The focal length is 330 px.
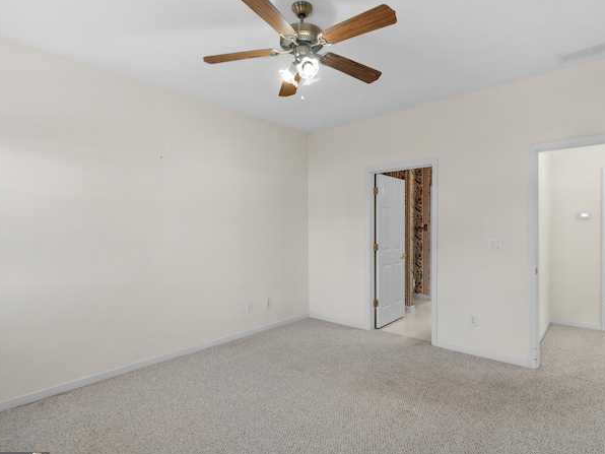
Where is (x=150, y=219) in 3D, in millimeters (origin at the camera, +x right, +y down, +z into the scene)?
(-1510, -68, 3311)

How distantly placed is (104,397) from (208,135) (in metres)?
2.73

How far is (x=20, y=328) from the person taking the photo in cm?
254

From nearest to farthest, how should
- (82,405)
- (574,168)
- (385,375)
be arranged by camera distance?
(82,405) < (385,375) < (574,168)

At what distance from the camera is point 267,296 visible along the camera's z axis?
4.44 meters

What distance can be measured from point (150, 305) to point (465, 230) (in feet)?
11.1

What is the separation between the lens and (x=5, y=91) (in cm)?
251

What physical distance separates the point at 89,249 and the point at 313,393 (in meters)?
2.28

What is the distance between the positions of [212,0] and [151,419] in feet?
9.34

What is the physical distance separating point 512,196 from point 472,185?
0.39 meters

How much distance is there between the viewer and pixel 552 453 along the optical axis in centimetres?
198

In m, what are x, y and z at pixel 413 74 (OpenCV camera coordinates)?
(1.03, -1.41, 3.12)

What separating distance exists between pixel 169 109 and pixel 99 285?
186 centimetres

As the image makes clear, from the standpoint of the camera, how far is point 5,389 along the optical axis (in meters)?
2.48

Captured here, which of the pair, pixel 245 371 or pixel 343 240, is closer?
pixel 245 371

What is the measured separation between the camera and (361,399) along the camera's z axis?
262 cm

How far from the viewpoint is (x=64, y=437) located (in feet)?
7.07

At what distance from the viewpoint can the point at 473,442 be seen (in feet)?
6.83

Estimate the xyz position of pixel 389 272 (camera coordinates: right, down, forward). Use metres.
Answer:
(1.24, 0.66, 4.75)

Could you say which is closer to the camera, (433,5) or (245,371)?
(433,5)

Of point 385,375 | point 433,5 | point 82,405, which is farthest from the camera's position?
point 385,375

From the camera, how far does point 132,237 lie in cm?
317

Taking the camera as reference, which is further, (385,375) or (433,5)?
(385,375)
